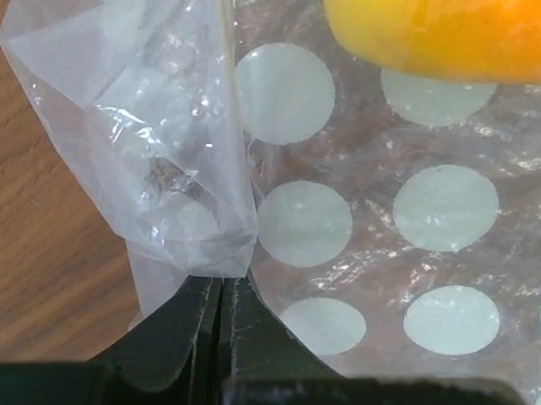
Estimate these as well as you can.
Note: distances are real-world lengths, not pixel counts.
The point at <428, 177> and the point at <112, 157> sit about 91 millimetres from each other.
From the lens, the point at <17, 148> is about 163 millimetres away.
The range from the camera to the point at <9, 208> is 177 millimetres.
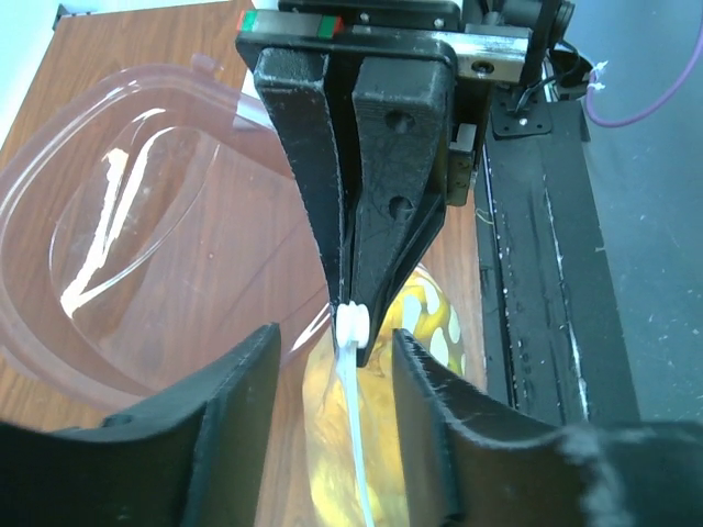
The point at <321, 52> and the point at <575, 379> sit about 411 millimetres from each other.
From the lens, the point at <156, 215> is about 560 millimetres away.
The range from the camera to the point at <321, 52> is 111 millimetres.
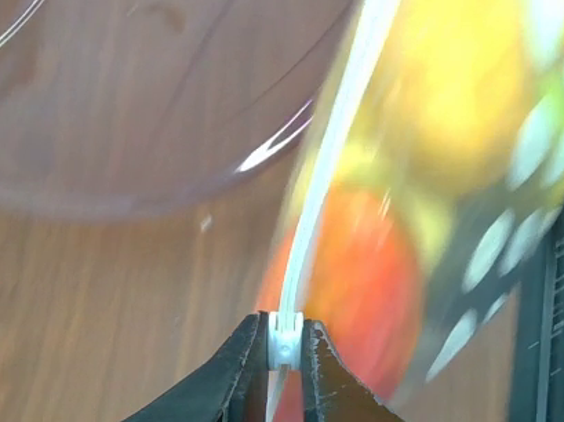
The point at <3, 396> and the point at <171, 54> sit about 284 millimetres from each other.
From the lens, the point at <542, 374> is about 351 millimetres away.
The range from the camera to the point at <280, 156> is 404 millimetres.
